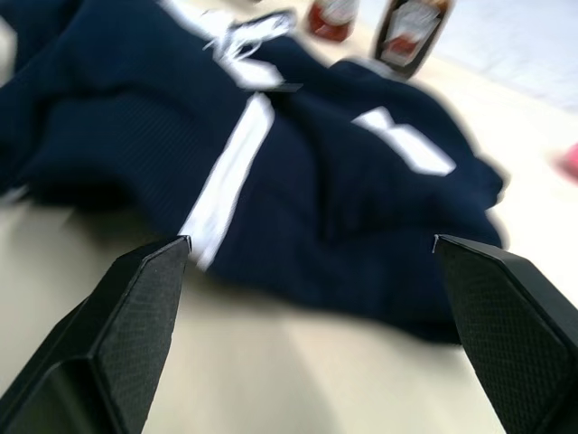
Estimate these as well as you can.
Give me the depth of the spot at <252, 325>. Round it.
0.14 meters
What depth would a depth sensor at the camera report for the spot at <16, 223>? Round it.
0.14 meters
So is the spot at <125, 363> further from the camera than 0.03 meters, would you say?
Yes
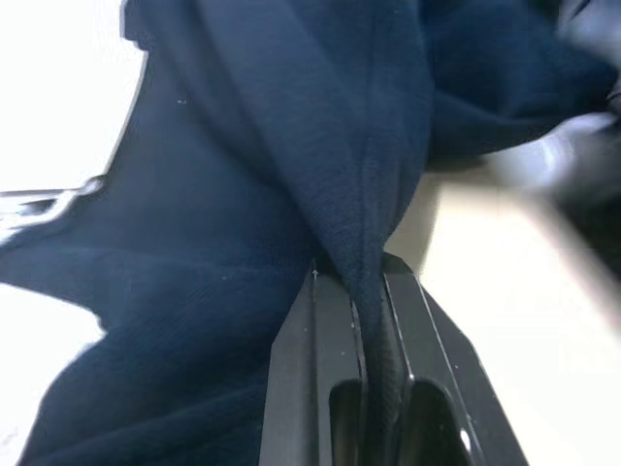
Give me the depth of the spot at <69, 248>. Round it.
0.11 meters
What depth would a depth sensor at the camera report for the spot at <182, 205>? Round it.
0.11 meters
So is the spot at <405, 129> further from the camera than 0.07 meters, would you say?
Yes
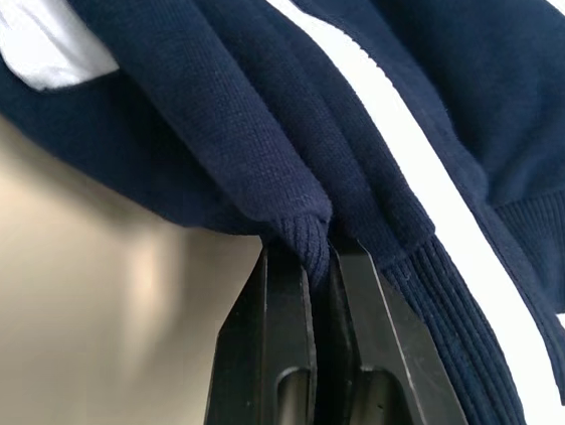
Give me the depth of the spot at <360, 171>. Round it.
0.09 meters
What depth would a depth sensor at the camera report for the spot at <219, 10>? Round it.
0.09 meters
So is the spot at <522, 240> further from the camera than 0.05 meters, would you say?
Yes
